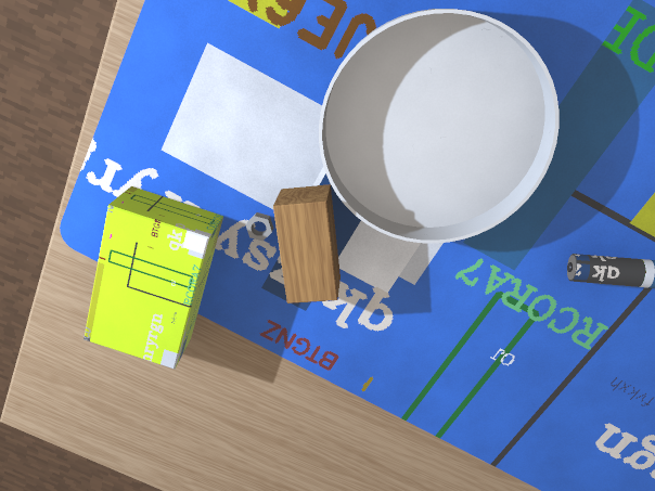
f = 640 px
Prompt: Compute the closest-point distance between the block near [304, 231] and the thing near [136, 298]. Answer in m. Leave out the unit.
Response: 0.03

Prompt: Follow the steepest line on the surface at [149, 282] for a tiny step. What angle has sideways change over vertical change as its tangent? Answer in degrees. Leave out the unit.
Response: 90

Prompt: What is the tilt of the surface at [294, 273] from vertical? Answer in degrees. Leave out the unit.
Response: 90

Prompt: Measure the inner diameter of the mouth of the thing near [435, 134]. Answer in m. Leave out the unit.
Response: 0.11

